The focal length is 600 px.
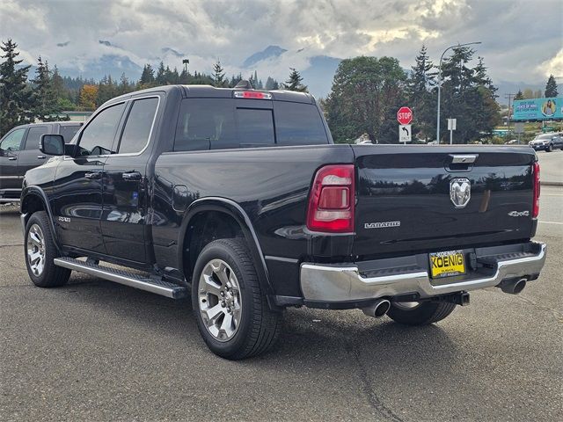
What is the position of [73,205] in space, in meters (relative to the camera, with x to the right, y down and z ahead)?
(-2.01, -0.06, 5.79)

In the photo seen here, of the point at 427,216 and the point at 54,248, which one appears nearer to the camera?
the point at 427,216

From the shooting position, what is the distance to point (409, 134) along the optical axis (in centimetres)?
1775

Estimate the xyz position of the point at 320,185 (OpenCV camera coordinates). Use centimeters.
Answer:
(23, -15, 351)

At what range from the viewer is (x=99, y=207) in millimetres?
5383

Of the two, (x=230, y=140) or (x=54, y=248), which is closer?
(x=230, y=140)

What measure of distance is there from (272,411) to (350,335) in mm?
1553

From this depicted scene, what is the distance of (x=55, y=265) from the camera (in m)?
6.18

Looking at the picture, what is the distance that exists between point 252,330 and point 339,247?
0.87 meters

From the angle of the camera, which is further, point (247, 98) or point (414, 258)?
point (247, 98)

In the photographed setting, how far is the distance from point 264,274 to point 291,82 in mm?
62585

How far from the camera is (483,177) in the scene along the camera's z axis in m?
4.07

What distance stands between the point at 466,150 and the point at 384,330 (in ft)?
5.64

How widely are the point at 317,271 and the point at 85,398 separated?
1540 millimetres

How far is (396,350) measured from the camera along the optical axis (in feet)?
14.5

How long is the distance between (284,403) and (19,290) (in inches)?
154

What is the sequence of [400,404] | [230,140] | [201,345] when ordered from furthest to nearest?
[230,140] → [201,345] → [400,404]

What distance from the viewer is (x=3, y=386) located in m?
3.71

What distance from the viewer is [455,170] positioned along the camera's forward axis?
3.94 metres

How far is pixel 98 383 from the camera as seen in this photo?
372 cm

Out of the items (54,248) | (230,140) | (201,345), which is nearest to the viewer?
(201,345)

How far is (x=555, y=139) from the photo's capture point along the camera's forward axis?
54.6 metres

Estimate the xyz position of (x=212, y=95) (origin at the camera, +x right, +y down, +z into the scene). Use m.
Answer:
(-0.60, -1.01, 5.27)
